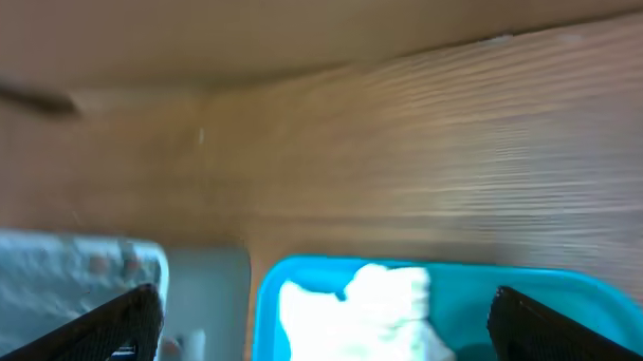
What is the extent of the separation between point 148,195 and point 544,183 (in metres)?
0.453

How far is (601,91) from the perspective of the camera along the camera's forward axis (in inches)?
10.37

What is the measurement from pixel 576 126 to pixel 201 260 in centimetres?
33.4

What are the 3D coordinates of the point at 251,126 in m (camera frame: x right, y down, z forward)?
(-0.084, -0.065, 0.410)

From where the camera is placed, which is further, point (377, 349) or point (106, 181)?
point (106, 181)

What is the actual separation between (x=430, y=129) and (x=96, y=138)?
0.512 meters

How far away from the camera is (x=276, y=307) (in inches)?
13.24

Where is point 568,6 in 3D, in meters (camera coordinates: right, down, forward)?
(0.194, -0.136, 0.264)

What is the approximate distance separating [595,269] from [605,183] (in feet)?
0.210

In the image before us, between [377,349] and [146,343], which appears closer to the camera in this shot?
[146,343]

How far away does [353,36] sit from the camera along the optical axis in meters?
0.321

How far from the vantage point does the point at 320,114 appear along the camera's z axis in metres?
0.371

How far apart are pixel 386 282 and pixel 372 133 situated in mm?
143

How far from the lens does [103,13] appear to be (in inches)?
12.25

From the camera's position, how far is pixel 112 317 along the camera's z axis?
0.075m

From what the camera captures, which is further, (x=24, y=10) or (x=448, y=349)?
(x=24, y=10)

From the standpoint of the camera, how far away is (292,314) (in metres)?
0.318

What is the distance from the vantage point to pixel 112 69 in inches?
16.78

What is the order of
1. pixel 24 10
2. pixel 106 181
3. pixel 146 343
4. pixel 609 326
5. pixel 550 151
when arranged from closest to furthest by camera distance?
pixel 146 343 → pixel 609 326 → pixel 550 151 → pixel 24 10 → pixel 106 181

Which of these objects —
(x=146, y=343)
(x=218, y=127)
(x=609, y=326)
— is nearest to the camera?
(x=146, y=343)

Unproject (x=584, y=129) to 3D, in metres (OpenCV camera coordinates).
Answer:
(0.205, -0.040, 0.263)

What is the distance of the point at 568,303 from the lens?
24.1 cm

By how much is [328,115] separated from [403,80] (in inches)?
3.33
